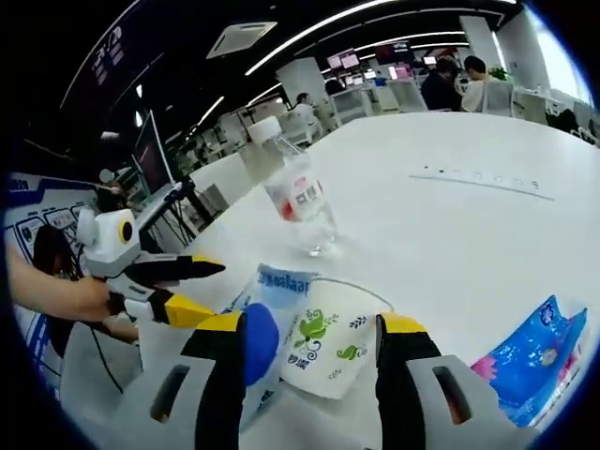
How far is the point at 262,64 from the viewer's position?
377.0cm

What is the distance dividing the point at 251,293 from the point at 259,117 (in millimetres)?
5410

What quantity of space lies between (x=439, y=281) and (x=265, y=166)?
8.28 inches

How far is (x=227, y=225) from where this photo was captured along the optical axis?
0.459 m

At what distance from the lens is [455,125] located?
43.3 cm

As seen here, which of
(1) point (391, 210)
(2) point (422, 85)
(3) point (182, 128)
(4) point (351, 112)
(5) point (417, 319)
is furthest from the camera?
(3) point (182, 128)

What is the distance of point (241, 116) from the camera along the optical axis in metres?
4.410

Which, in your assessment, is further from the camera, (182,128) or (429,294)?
(182,128)

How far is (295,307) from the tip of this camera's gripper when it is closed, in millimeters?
74

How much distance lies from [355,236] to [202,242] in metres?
0.381

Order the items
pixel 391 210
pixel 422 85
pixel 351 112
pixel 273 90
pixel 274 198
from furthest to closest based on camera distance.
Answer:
pixel 273 90 > pixel 351 112 > pixel 422 85 > pixel 391 210 > pixel 274 198

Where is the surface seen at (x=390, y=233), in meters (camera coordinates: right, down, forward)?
(0.104, 0.007, 0.236)

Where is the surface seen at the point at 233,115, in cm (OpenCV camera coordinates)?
(-197.3, -298.0, 433.2)

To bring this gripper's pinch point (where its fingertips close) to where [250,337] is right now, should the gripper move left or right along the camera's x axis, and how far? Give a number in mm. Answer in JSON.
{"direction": "left", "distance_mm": 73}

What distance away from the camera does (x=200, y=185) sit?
5.424 feet

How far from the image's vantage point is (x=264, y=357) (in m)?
0.158

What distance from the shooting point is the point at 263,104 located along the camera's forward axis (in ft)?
14.499

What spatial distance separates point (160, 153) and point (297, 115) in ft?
7.938

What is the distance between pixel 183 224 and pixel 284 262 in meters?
1.424

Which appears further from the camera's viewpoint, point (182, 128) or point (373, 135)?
point (182, 128)

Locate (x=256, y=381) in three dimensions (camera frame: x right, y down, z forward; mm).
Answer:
(-50, 145, 142)

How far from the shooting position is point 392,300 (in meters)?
0.169

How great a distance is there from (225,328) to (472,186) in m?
0.354

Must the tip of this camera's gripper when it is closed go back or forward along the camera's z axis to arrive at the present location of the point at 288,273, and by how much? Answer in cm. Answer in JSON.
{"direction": "forward", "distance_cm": 8.6}

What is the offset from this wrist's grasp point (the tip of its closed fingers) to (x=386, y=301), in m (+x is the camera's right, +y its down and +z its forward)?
(0.063, 0.014, 0.042)

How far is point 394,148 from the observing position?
432 millimetres

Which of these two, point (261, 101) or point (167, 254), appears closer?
point (167, 254)
